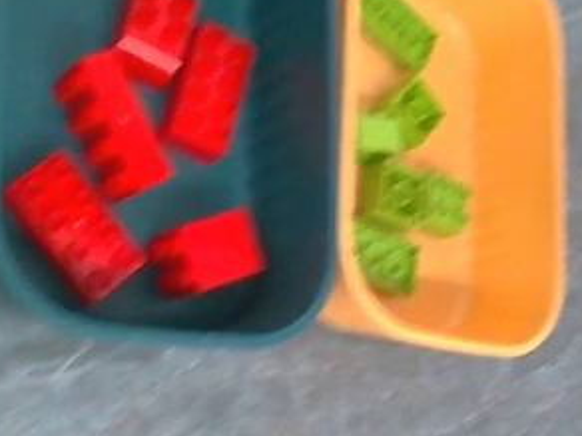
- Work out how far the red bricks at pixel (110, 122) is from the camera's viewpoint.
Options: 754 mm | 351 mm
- 351 mm
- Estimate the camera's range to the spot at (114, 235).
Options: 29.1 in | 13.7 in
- 13.7 in
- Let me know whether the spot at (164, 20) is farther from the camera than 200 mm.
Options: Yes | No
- Yes
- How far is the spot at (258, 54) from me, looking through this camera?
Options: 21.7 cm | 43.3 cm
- 43.3 cm
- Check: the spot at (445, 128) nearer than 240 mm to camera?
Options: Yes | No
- No
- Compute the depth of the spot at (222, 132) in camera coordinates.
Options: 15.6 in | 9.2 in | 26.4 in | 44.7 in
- 15.6 in
